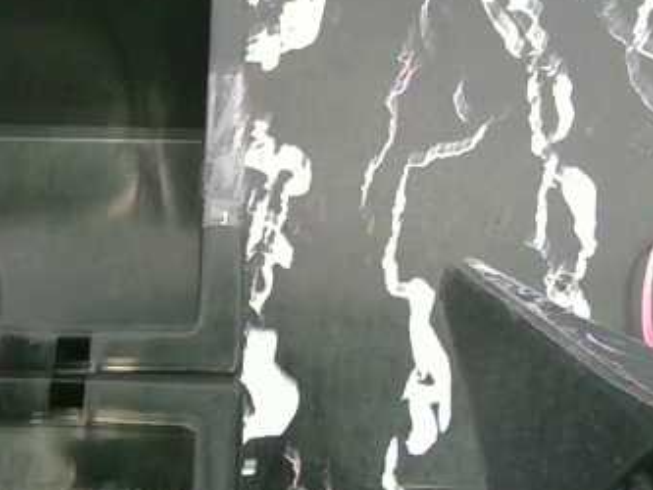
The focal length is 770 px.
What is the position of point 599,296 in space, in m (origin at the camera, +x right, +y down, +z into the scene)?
(0.086, 0.016, 0.258)

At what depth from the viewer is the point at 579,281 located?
10.22 inches

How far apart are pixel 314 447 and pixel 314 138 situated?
109mm

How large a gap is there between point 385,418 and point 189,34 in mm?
127

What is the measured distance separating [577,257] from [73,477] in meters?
0.172

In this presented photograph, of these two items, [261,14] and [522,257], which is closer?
[522,257]

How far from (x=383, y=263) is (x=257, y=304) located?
4.4cm

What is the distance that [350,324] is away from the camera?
245 mm

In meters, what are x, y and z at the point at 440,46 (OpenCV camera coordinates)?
(0.044, -0.078, 0.301)

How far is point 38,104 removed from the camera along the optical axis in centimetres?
24.9

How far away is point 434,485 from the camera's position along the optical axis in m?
0.225

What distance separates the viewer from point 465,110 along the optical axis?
28.8cm

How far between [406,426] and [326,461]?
0.086 feet

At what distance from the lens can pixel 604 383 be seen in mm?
91

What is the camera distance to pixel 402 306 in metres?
0.249

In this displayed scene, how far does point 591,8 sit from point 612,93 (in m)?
0.044

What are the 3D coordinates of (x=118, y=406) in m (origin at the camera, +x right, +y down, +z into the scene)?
(-0.040, 0.031, 0.147)

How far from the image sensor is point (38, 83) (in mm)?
239

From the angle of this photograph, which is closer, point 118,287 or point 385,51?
point 118,287

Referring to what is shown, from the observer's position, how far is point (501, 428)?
11.2 centimetres

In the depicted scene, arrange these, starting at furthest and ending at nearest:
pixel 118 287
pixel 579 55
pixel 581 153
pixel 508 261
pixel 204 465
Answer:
1. pixel 579 55
2. pixel 581 153
3. pixel 508 261
4. pixel 118 287
5. pixel 204 465

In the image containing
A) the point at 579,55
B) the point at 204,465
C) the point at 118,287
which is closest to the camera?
the point at 204,465

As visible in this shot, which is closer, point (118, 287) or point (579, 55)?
point (118, 287)
